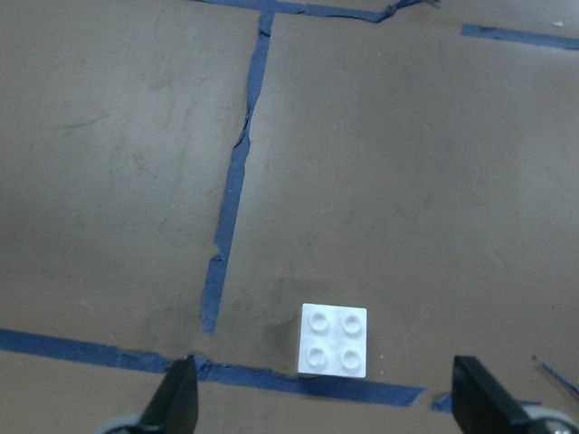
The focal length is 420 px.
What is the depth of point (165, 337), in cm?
21.4
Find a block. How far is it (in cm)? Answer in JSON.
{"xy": [332, 334], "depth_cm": 19.9}
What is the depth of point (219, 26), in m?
0.284
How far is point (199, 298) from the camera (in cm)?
22.2
